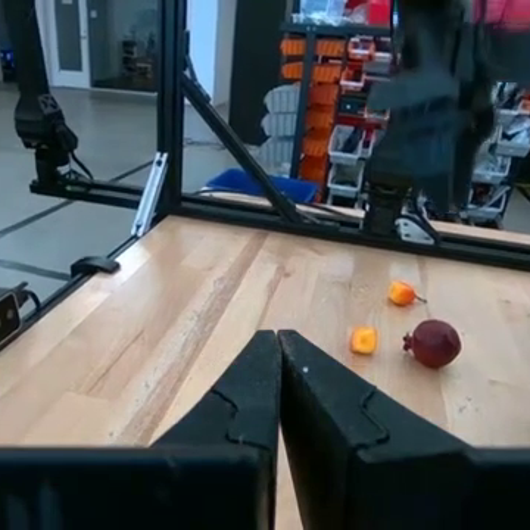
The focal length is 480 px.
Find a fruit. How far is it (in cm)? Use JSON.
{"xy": [433, 343], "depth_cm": 47.5}
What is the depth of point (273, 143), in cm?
300.7
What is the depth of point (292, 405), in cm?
8.6
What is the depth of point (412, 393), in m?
0.449
